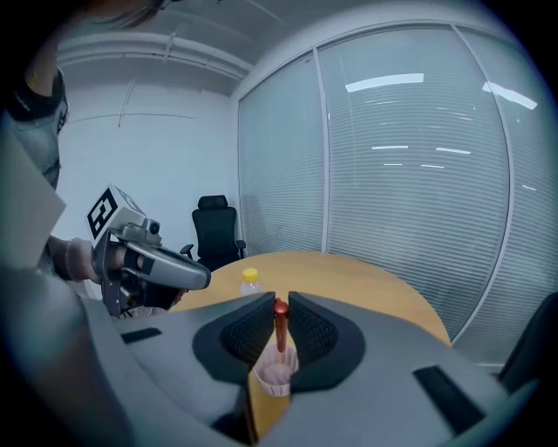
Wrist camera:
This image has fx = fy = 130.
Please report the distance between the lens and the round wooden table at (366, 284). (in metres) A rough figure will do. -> 0.5
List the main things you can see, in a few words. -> Wooden table, yellow-capped bottle, black office chair, red object, clear cup, another gripper with a marker cube, glass wall with blinds
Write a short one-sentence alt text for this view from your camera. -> A gripper's jaws close around a thin red object above a wooden table in a room with glass walls and blinds.
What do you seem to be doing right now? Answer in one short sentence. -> I seem to be handling a thin red object with my gripper, near a small clear cup.
